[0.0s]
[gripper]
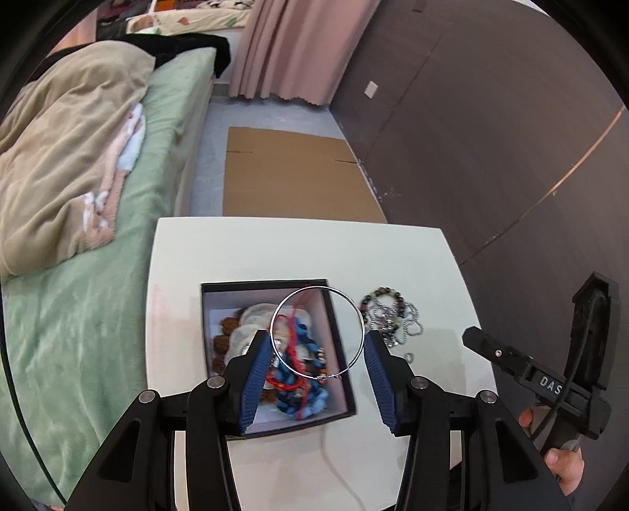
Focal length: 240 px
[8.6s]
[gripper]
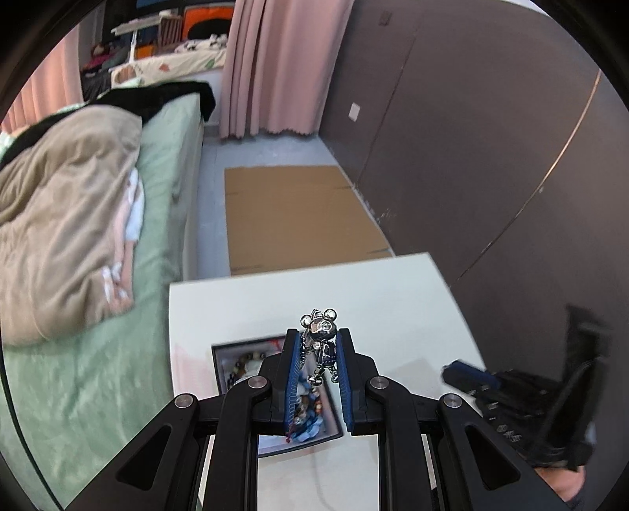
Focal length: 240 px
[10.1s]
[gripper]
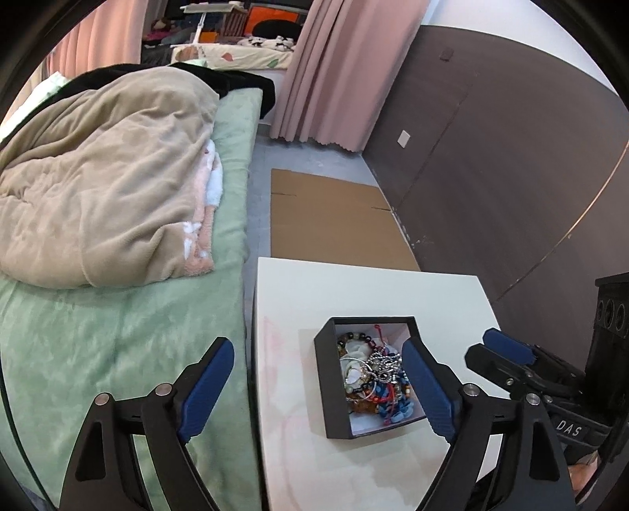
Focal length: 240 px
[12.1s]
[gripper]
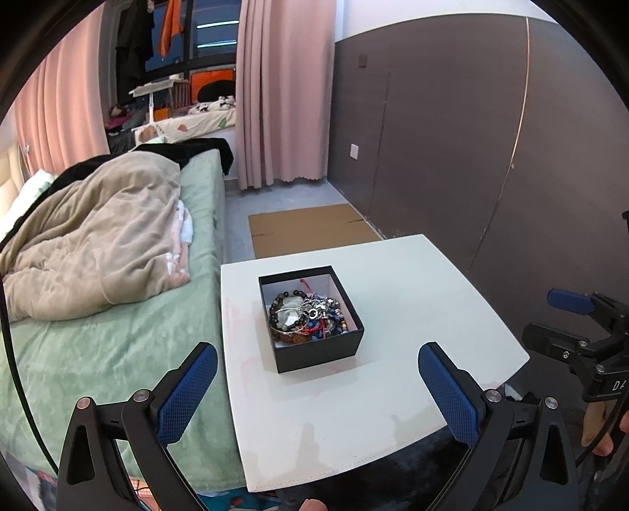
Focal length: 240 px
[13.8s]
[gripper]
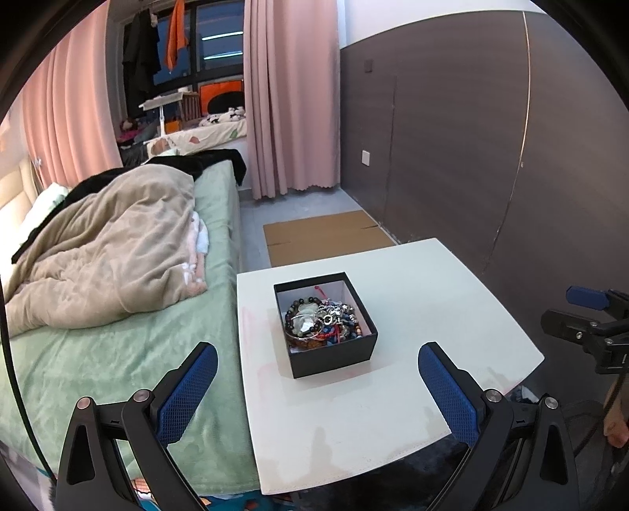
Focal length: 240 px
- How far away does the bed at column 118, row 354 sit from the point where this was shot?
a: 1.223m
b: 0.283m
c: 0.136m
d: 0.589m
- b
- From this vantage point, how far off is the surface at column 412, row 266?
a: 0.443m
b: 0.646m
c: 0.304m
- a
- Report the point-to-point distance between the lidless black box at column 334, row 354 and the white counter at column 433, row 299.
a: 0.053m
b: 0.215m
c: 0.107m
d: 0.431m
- b
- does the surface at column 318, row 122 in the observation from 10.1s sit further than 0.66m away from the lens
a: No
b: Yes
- b
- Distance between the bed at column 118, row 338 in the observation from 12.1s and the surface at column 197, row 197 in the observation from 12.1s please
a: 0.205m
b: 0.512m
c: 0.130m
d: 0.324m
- b
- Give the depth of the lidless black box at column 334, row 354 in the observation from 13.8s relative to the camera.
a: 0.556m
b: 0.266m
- b
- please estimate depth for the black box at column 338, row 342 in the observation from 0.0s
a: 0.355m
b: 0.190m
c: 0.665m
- b
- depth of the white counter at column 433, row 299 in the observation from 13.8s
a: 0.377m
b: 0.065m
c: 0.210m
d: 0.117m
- a
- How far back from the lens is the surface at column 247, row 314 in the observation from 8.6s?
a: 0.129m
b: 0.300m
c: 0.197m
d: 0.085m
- b
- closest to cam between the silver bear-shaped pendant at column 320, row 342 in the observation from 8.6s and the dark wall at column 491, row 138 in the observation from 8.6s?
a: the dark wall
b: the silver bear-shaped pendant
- b
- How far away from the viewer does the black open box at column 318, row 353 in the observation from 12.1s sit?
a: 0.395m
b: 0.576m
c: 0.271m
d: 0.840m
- c
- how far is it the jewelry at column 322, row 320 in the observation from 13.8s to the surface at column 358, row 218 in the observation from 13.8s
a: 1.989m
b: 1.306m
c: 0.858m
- b
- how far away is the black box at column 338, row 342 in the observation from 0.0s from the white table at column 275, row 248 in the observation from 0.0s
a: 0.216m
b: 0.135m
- b
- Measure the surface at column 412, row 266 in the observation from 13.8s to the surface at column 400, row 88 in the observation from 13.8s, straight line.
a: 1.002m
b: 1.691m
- a
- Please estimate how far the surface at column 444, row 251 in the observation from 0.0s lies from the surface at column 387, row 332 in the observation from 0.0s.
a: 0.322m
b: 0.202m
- b
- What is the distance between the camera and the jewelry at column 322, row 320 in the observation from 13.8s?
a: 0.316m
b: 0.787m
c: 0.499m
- a
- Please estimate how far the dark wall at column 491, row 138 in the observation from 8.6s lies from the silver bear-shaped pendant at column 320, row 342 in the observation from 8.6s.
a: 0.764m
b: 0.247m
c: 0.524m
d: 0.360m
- a
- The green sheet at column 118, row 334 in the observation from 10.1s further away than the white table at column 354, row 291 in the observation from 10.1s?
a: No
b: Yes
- a
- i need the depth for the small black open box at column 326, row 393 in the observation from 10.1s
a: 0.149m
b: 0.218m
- b
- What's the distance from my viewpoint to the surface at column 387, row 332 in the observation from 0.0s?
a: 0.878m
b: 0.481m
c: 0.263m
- c
